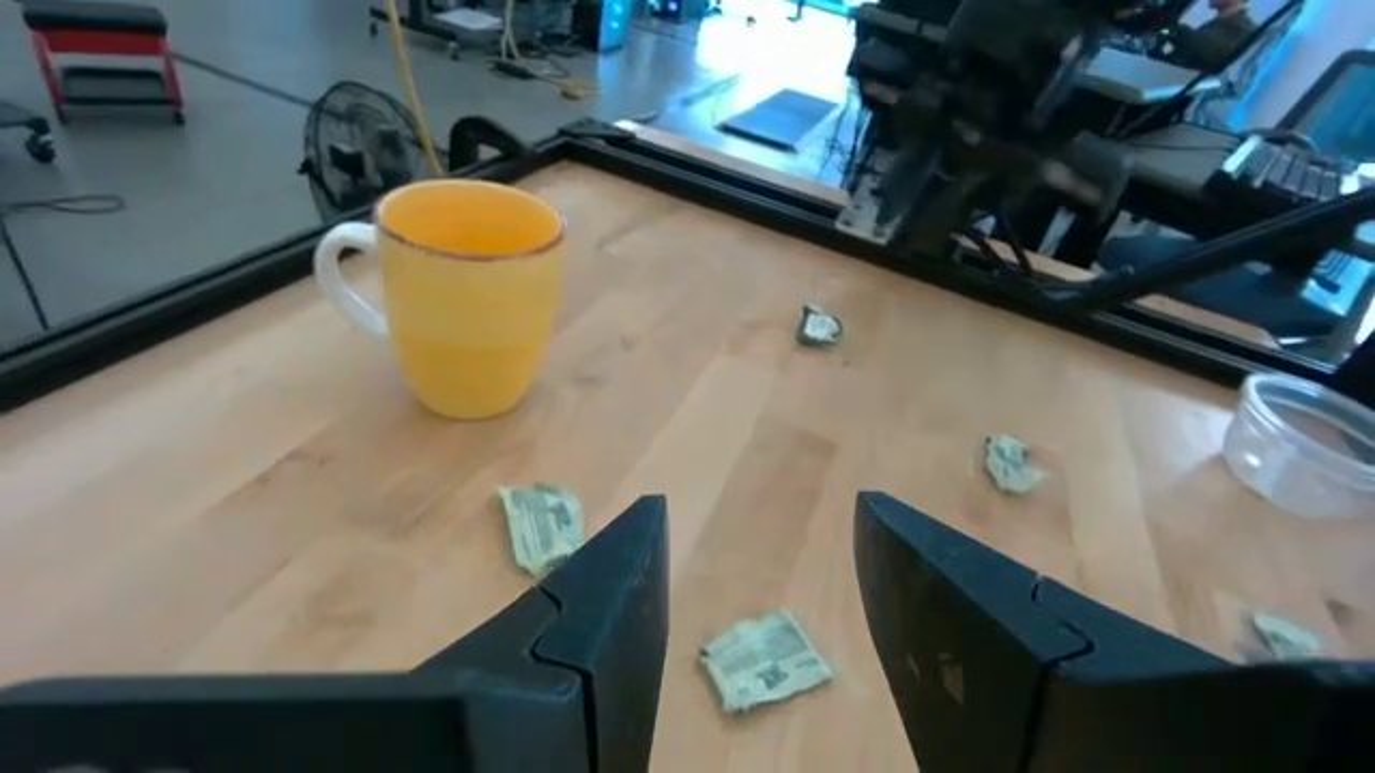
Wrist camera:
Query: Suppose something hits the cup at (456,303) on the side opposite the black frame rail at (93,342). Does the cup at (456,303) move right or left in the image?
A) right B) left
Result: B
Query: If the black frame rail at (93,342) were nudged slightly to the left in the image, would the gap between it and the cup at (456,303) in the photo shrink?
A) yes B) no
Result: B
